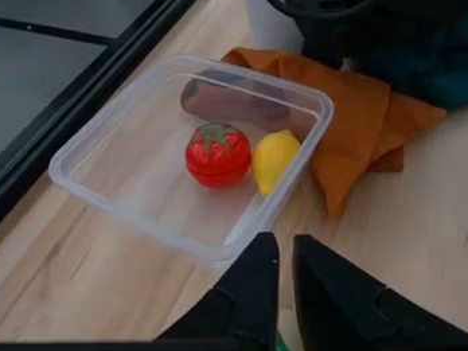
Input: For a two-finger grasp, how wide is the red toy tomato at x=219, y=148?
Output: ~51 mm
